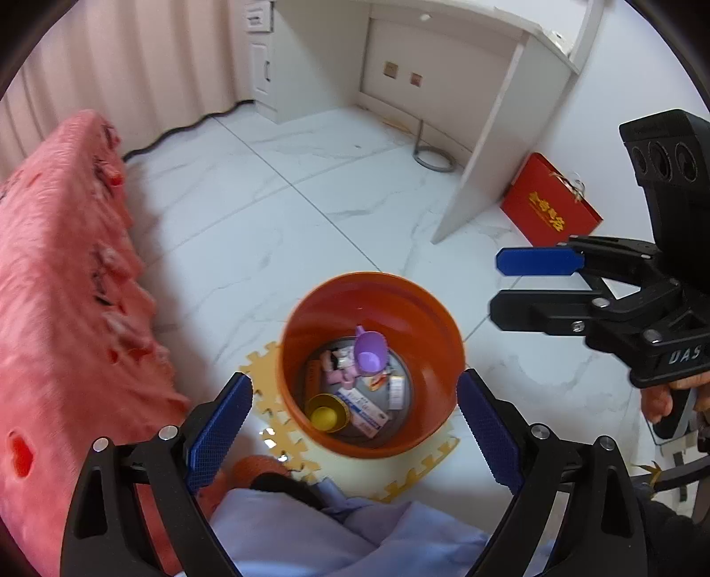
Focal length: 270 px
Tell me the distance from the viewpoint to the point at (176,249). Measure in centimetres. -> Approximately 75.1 centimetres
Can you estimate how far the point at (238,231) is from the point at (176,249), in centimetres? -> Approximately 22.5 centimetres
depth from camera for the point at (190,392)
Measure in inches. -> Approximately 22.3 inches
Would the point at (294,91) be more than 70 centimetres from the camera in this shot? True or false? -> True
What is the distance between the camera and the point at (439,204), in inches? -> Approximately 37.6 inches
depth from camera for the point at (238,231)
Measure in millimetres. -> Approximately 805 millimetres
